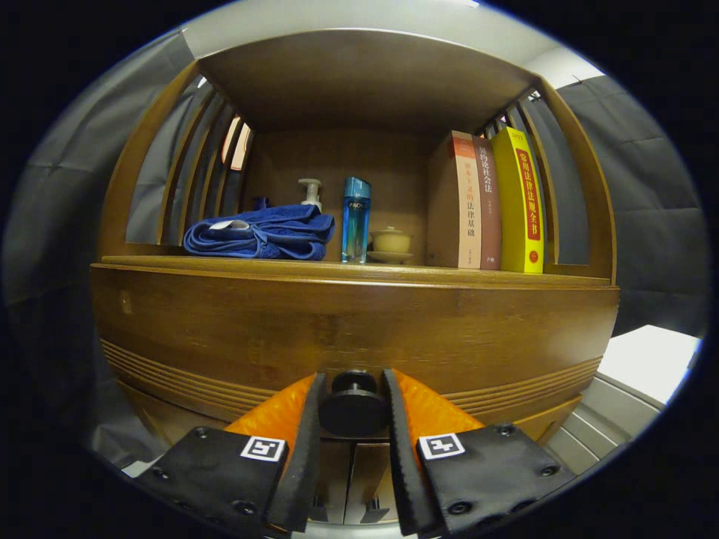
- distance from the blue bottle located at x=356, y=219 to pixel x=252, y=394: 40 centimetres
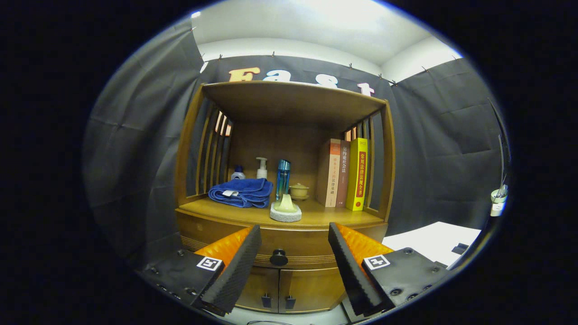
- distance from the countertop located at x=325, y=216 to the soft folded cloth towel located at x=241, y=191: 26 centimetres
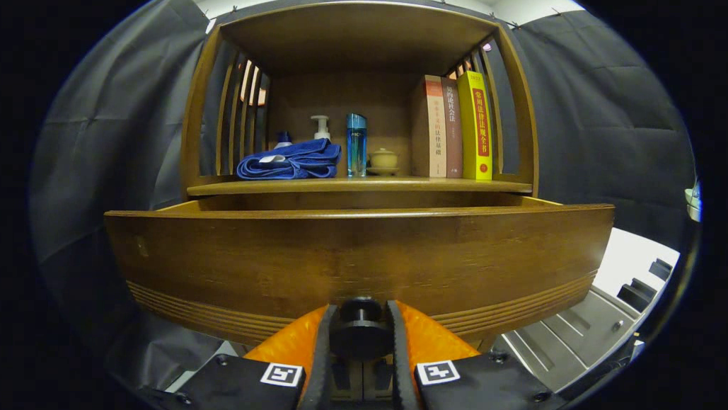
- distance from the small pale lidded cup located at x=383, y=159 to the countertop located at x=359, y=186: 30 centimetres
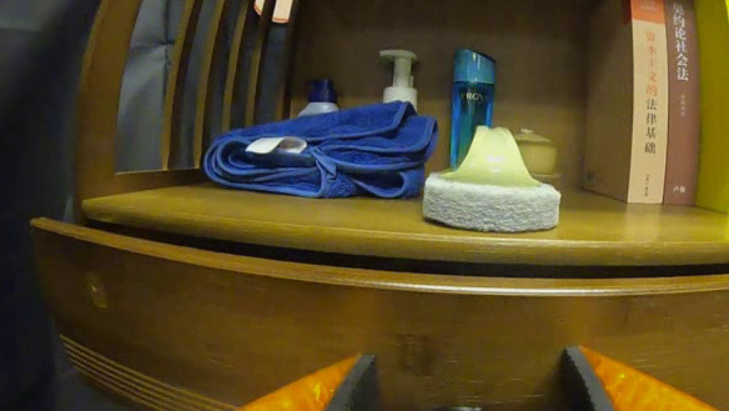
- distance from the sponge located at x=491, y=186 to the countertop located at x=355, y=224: 8 centimetres
